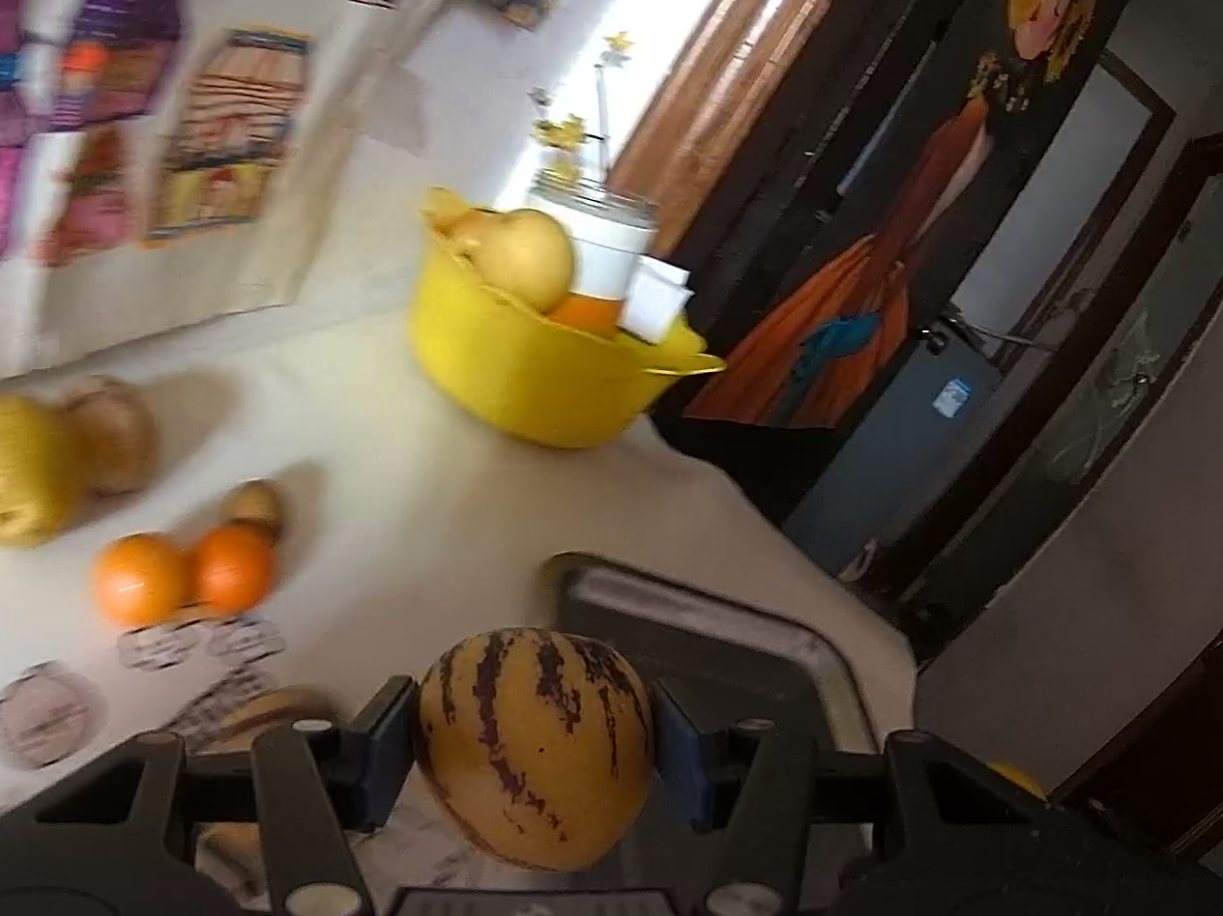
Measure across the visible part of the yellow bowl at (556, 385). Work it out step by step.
Real span ≈ 16.3 cm
Opposite edges: (411, 310), (655, 399)
Span in pixels = √((655 - 411)² + (399 - 310)²) = 260 px
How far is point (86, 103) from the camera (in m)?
0.18
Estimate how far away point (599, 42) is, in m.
0.45
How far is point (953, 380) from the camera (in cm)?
162.8
